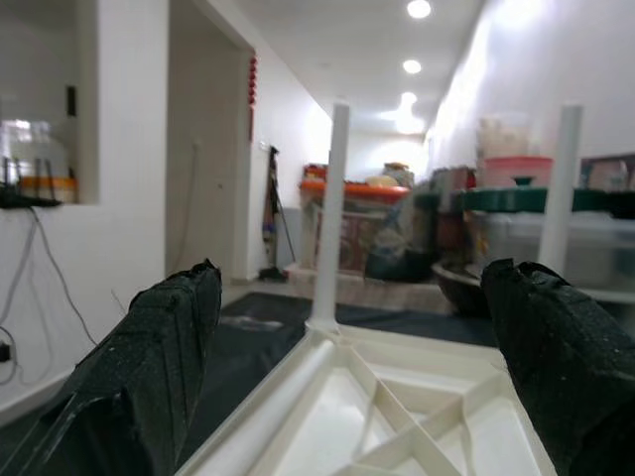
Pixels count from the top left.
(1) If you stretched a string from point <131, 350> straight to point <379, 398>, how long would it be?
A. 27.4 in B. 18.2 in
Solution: B
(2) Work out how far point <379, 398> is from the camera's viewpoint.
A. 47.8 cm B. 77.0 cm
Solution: A
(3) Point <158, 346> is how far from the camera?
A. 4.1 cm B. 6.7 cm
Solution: B
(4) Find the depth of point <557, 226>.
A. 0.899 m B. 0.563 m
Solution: B
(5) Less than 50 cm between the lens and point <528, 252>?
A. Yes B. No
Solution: B
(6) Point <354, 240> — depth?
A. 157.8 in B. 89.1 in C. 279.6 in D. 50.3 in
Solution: D
